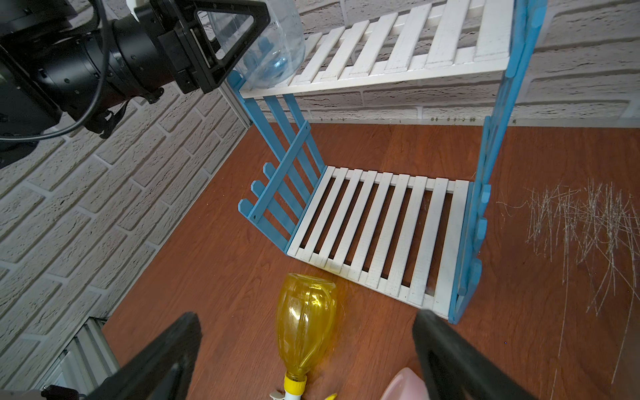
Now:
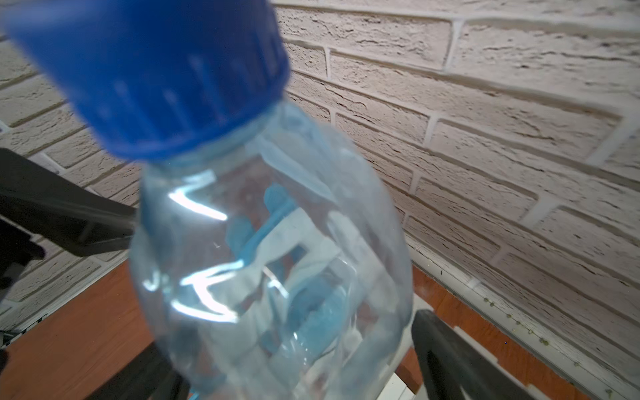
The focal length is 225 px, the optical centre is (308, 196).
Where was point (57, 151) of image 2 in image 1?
[103, 151]
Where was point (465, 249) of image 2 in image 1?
[403, 88]
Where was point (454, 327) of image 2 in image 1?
[415, 141]
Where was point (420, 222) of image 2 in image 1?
[371, 90]
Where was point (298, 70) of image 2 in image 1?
hidden
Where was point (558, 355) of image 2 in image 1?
[480, 119]
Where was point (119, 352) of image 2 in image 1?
[197, 272]
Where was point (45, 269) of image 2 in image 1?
[117, 256]
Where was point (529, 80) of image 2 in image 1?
out of view
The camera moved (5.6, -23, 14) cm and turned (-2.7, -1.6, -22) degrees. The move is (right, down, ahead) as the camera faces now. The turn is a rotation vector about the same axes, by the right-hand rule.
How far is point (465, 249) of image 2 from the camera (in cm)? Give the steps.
In image 1: (403, 88)
Lens distortion: small, but non-square pixels can throw off triangulation
Depth by eye ~ 35.1 cm
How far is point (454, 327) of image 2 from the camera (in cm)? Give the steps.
In image 1: (415, 141)
Lens distortion: small, but non-square pixels can throw off triangulation
Depth by eye ~ 34.4 cm
